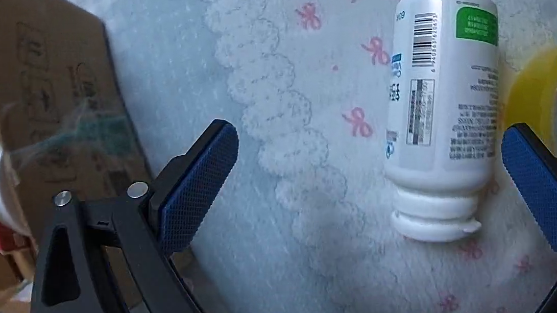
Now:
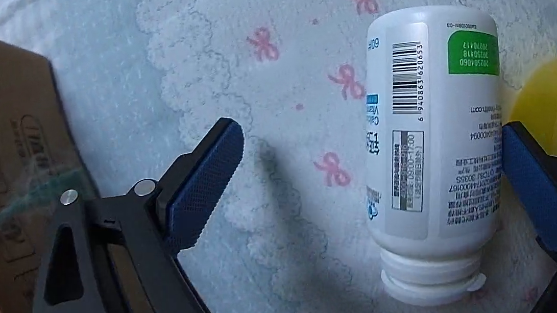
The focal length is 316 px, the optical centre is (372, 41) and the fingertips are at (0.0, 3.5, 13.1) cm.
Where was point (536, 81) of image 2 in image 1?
[533, 66]
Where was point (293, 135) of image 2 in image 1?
[328, 91]
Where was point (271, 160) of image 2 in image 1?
[307, 112]
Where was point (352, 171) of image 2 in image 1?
[374, 125]
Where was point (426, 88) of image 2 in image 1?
[439, 47]
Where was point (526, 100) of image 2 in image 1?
[523, 82]
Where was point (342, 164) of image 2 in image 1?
[367, 118]
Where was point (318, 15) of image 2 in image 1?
out of view
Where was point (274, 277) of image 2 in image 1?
[296, 220]
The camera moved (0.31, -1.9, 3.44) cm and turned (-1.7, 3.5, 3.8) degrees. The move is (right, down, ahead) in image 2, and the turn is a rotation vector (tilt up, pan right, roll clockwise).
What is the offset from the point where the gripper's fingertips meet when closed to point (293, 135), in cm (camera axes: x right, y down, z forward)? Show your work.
Same point in image 1: (328, 91)
Lens distortion: too large to triangulate
Depth by eye ≈ 13.8 cm
Right of the camera ≈ -3.6 cm
Down from the camera ≈ 4.4 cm
From the fingertips = (right, down, depth) − fingertips = (-3.6, 4.4, 13.8) − (0.0, 3.5, 13.1) = (-3.6, 0.9, 0.7) cm
Between the fingers? maybe
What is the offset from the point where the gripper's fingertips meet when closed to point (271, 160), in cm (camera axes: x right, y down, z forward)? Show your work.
Same point in image 1: (307, 112)
Lens distortion: too large to triangulate
Depth by eye ≈ 13.5 cm
Right of the camera ≈ -4.7 cm
Down from the camera ≈ 5.6 cm
From the fingertips = (right, down, depth) − fingertips = (-4.7, 5.6, 13.5) − (0.0, 3.5, 13.1) = (-4.7, 2.1, 0.4) cm
Between the fingers? no
